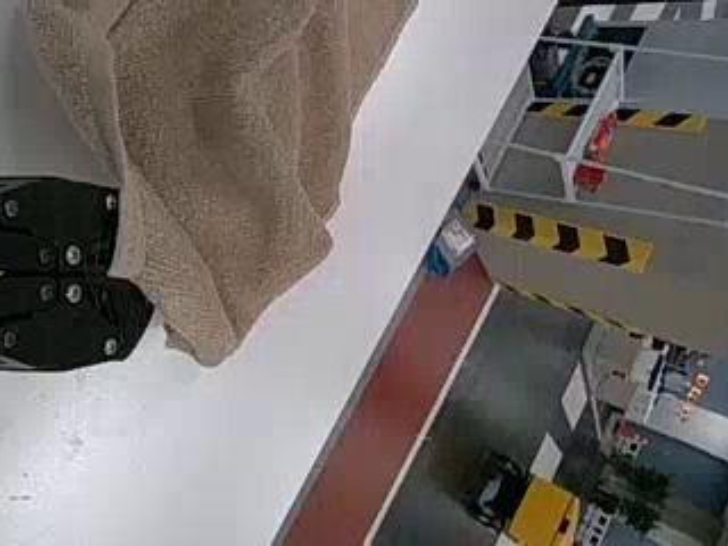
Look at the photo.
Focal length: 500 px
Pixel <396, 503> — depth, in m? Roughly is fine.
3.0 m.
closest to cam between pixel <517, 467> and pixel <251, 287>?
Pixel <251, 287>.
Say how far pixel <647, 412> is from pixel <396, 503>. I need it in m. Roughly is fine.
8.9 m.
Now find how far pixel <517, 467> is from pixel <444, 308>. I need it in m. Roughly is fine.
2.5 m.
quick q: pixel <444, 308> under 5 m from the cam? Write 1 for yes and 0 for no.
1
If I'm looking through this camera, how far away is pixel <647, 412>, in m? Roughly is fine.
10.0 m.
